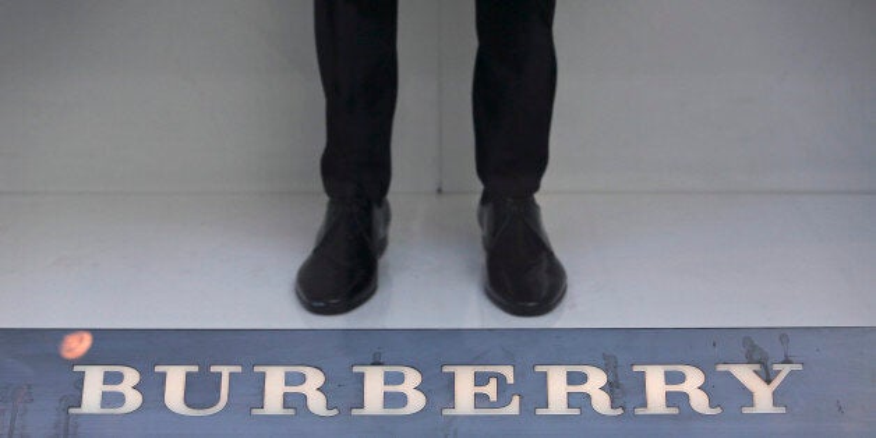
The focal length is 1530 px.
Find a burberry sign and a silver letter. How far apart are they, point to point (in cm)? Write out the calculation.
Burberry sign: pixel (416, 398), depth ≈ 180.1 cm
Silver letter: pixel (282, 388), depth ≈ 181.4 cm
Gap across the image ≈ 15.9 cm
Depth gap = 181.4 - 180.1 = 1.3 cm
Straight-line distance = √(gap across the image² + depth gap²) = √(15.9² + 1.3²) = 16.0 cm
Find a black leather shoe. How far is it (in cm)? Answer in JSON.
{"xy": [519, 257], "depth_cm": 196.2}
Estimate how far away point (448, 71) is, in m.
2.27
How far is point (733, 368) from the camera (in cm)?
184.4
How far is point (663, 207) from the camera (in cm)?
228.8
